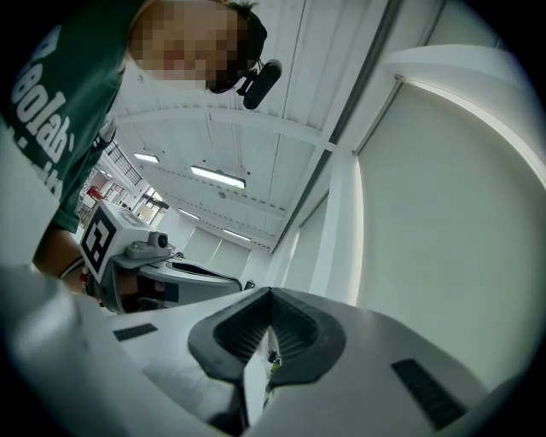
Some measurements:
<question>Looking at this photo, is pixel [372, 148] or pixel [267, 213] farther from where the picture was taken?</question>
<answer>That's pixel [267, 213].</answer>
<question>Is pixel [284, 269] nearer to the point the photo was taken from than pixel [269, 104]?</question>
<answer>nope</answer>
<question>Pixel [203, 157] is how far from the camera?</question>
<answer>The camera is 2.05m from pixel [203, 157].</answer>
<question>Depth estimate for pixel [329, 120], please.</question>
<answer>Its depth is about 0.92m.</answer>
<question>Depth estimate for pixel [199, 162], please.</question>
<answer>Somewhere near 2.21m.</answer>
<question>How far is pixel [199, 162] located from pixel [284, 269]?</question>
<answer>Approximately 2.57m.</answer>
